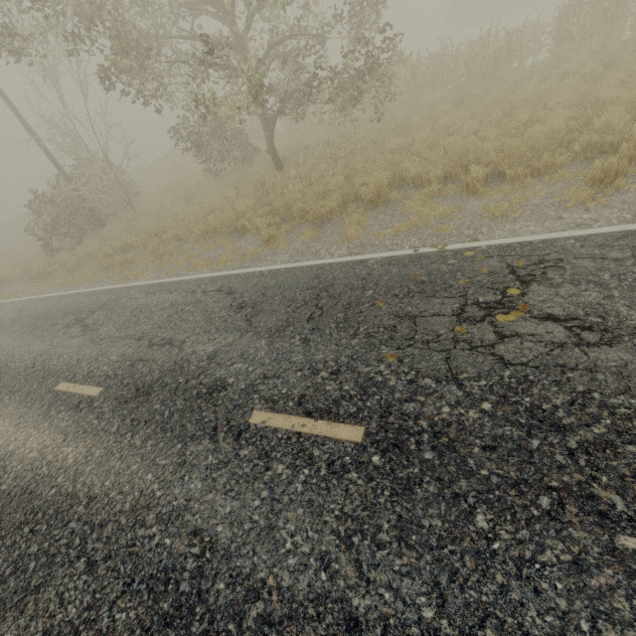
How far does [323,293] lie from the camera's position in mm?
5629

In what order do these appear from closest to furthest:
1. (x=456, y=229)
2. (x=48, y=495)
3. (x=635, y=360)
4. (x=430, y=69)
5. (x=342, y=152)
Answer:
(x=635, y=360) < (x=48, y=495) < (x=456, y=229) < (x=342, y=152) < (x=430, y=69)

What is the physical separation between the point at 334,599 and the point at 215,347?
13.0 feet

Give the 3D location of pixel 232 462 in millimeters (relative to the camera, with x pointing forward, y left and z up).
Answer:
(3678, 994, -1672)

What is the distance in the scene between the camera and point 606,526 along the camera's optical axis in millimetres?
2229

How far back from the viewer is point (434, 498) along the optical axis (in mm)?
2713

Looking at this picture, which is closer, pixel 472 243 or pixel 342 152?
pixel 472 243

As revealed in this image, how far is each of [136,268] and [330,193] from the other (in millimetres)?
7237

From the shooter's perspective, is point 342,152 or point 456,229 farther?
point 342,152

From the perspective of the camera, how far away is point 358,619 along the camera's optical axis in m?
2.34

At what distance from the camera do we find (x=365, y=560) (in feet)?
8.44

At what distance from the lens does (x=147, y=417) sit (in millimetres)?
4754

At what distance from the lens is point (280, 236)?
8594 mm

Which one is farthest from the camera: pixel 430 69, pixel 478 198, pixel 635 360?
pixel 430 69

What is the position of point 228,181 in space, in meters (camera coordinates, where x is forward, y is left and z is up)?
(16.08, 4.55, 6.91)

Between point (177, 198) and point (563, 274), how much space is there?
59.3 ft

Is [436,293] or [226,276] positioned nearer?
[436,293]

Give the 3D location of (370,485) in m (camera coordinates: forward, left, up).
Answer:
(2.97, -0.49, -1.56)

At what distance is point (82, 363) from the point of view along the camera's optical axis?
676 centimetres

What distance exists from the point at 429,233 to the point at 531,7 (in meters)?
34.5

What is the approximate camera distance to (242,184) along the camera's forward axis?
13.3 meters

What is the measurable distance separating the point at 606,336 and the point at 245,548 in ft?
13.5

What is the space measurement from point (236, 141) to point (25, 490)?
16127 millimetres
